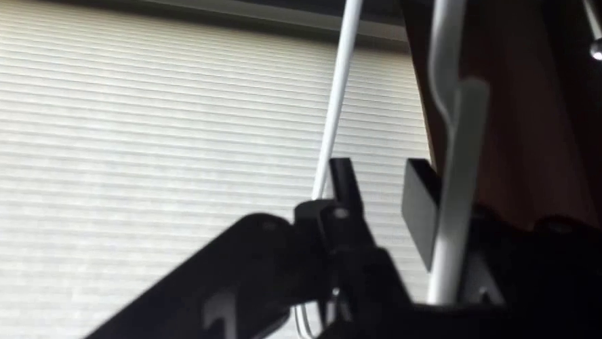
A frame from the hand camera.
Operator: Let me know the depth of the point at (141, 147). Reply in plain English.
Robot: It's about 89.4 cm away.
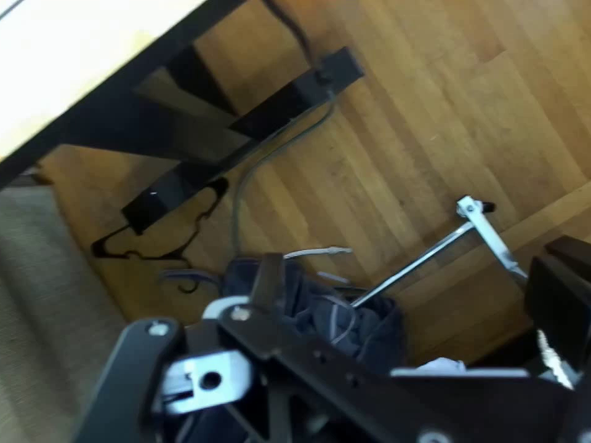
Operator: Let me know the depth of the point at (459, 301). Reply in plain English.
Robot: It's about 109.4 cm away.
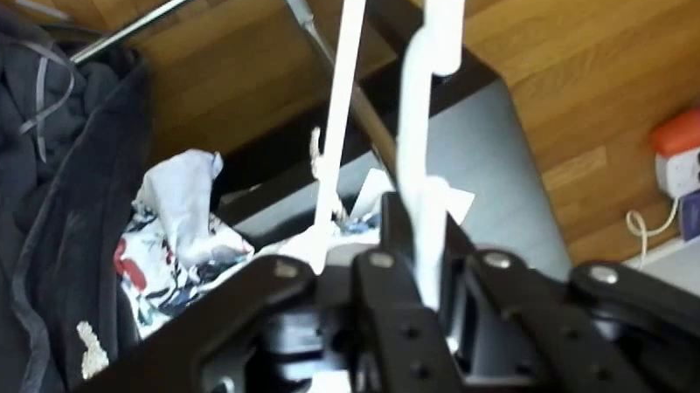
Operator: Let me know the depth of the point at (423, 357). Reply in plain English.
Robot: It's about 9.4 cm away.
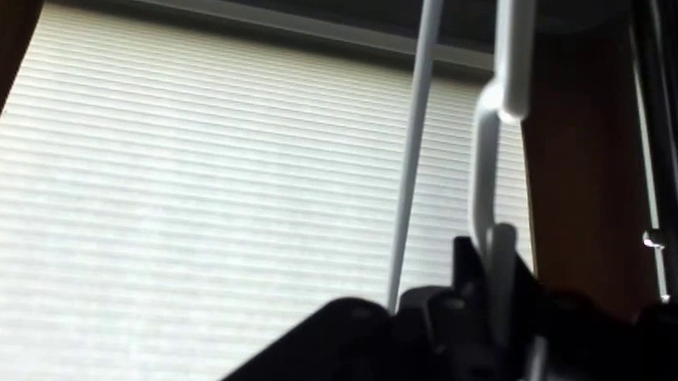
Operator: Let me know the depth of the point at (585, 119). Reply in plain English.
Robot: It's about 122.9 cm away.
